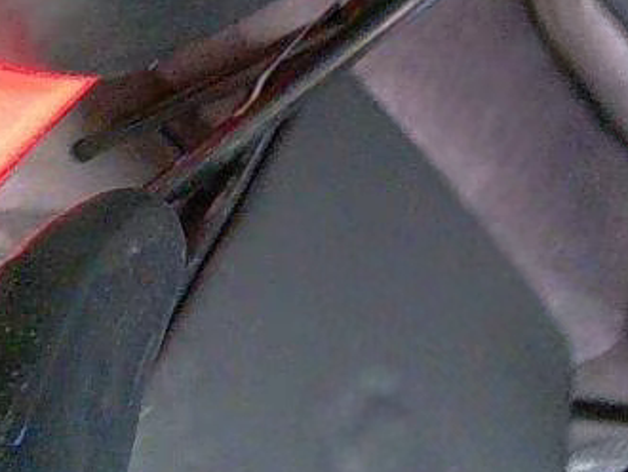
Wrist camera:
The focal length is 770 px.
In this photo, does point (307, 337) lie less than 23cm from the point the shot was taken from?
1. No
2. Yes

1.

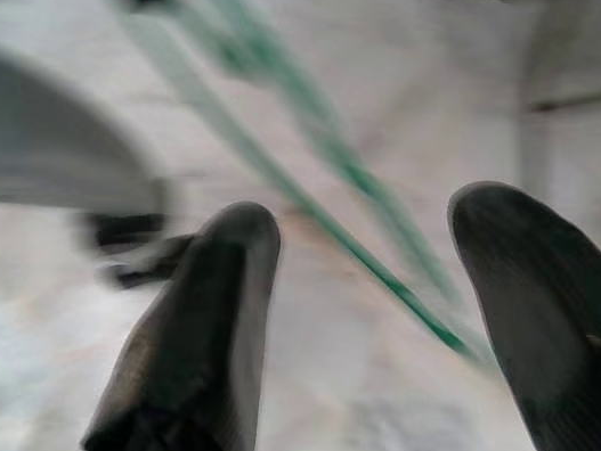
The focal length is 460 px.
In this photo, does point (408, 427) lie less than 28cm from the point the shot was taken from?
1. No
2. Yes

1.

